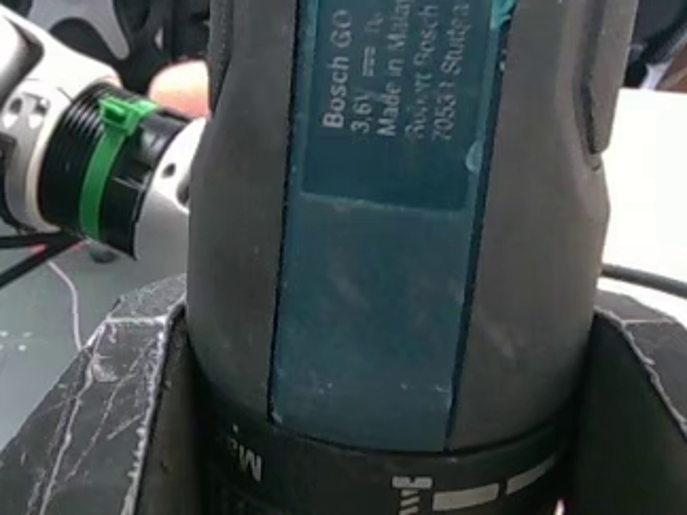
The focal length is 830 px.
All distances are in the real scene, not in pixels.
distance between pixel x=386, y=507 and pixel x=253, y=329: 0.8in
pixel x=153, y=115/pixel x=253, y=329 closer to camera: Pixel x=253, y=329
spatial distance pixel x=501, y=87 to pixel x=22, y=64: 10.1in
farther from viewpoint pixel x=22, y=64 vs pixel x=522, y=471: Pixel x=22, y=64
